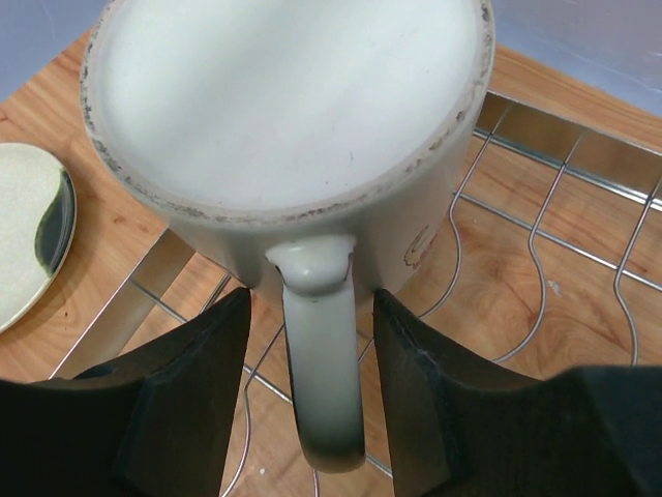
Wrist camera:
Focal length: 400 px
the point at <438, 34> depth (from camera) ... 9.2 cm
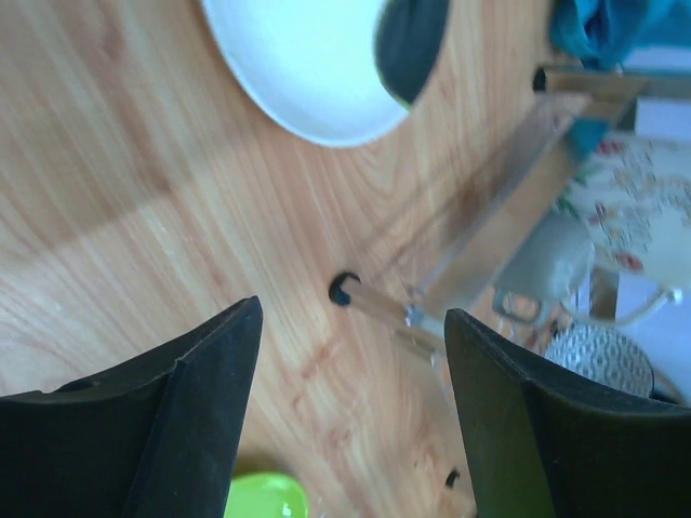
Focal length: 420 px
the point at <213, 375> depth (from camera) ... 10.3 cm
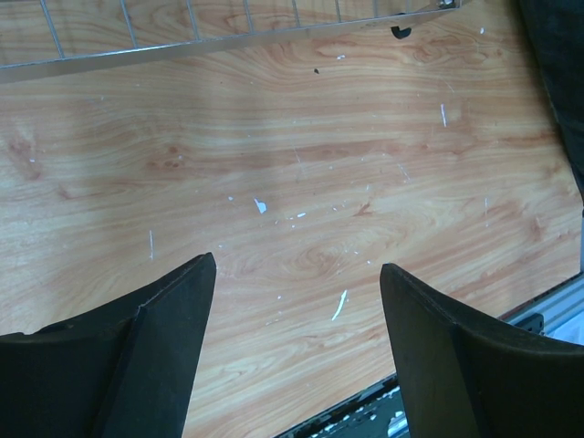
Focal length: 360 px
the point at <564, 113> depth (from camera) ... 49.1 cm
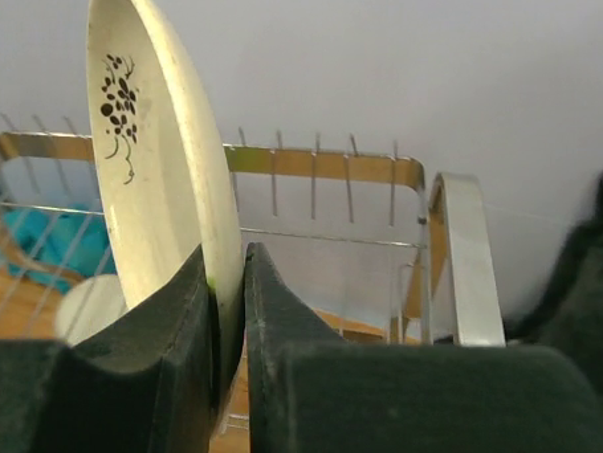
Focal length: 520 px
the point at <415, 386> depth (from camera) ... 3.3 cm
